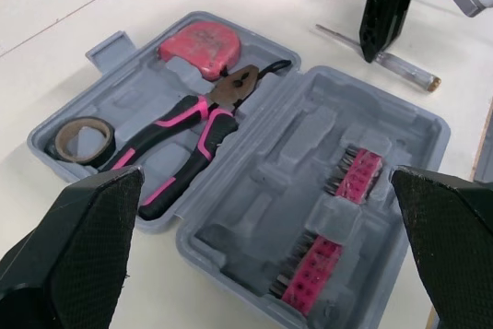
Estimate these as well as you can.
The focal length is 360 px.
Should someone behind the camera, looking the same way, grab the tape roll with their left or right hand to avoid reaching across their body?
left

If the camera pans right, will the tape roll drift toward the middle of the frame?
no

